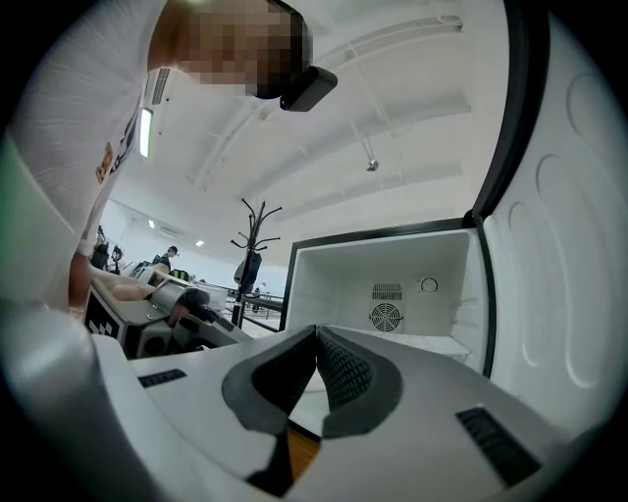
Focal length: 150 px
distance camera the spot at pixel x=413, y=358 2 inches
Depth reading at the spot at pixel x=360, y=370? 2 inches
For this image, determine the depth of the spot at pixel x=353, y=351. 3 inches
